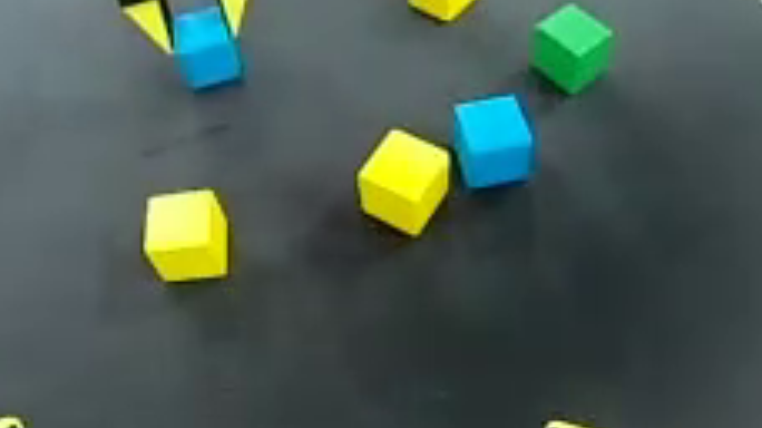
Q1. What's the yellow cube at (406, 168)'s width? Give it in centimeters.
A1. 3.5cm

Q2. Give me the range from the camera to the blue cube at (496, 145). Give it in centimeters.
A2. 30.5cm

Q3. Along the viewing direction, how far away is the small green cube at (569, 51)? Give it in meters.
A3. 0.330m

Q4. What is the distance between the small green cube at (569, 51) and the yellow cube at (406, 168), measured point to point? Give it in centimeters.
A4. 11.1cm

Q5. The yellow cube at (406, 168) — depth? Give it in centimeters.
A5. 30.6cm

